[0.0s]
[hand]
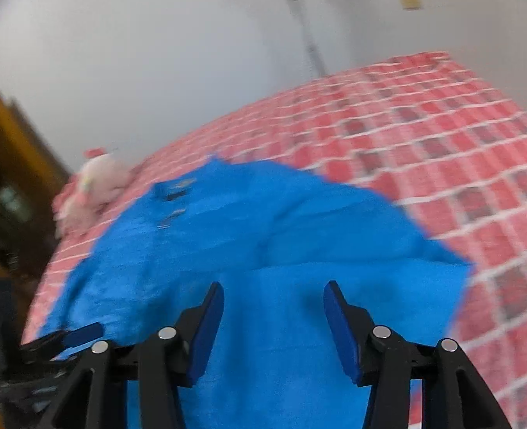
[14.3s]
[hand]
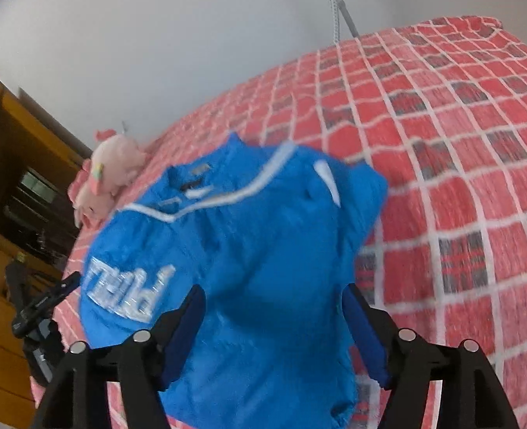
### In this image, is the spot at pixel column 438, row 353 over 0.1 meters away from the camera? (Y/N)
N

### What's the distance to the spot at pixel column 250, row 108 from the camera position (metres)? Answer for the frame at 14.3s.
The camera is 0.42 meters from the spot at pixel column 250, row 108.

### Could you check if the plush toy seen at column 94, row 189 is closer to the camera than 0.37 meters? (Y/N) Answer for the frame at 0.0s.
N

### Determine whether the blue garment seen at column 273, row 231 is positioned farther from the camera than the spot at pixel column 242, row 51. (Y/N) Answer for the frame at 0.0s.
N

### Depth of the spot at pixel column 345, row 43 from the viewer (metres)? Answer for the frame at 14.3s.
About 0.40 meters.

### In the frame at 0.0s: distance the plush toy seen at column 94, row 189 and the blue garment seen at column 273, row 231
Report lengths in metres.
0.62 meters

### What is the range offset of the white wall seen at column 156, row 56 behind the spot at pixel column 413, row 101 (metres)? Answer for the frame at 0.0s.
Depth difference is 0.51 meters.

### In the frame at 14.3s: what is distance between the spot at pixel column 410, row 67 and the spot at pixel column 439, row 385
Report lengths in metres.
I get 0.37 meters.

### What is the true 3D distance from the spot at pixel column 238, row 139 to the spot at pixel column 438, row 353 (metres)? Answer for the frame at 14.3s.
approx 0.32 meters

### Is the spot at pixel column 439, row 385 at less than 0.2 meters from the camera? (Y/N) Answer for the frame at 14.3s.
Y

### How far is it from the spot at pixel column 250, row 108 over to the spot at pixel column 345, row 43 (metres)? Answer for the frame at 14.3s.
roughly 0.26 meters

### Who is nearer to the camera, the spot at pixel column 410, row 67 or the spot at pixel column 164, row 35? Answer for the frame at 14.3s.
Pretty sure it's the spot at pixel column 410, row 67.

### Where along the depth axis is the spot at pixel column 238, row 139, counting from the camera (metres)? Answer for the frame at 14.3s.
The depth is 0.33 meters.

